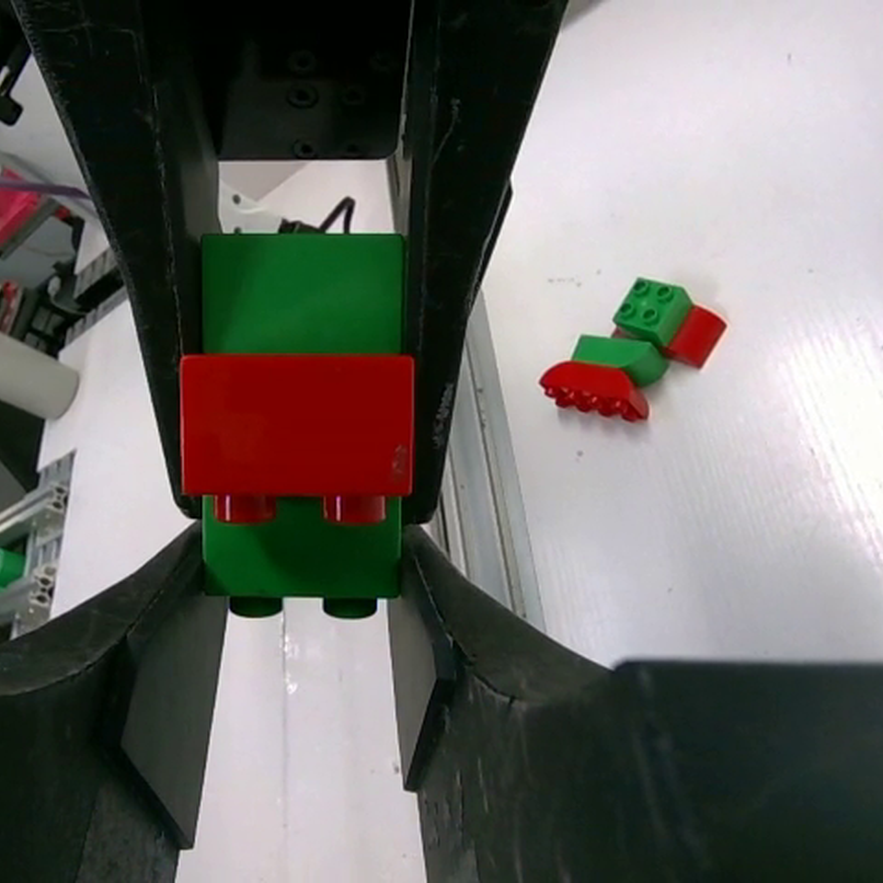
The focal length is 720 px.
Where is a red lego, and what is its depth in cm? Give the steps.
Location: (574, 385)
Edges: (541, 378), (644, 398)
Span in the image = √((644 - 541)² + (398 - 378)²) = 105 px
Actual span ≈ 6.4 cm
Depth = focal length × actual span / span in the image = 720 × 6.4 / 105 = 43.9 cm
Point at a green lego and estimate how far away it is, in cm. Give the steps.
Location: (653, 311)
Edges: (639, 338), (666, 284)
Span in the image = √((666 - 639)² + (338 - 284)²) = 60 px
Actual span ≈ 3.6 cm
Depth = focal length × actual span / span in the image = 720 × 3.6 / 60 = 43.2 cm
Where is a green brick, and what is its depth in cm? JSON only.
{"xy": [297, 293], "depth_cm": 11.3}
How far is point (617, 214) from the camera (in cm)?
52.0
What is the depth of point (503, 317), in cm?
55.3
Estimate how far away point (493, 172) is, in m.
0.10
